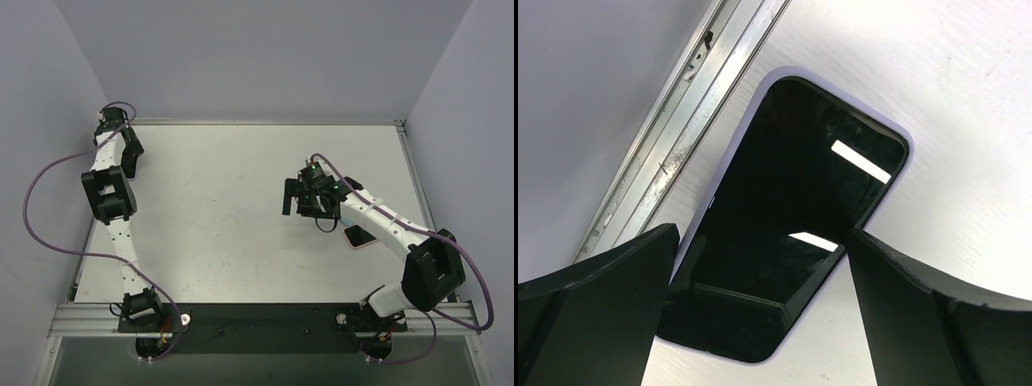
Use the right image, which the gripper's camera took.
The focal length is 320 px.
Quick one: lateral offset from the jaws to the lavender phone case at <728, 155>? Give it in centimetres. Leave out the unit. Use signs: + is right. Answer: -1.3
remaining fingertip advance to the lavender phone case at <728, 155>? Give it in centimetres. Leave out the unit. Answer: 1.4
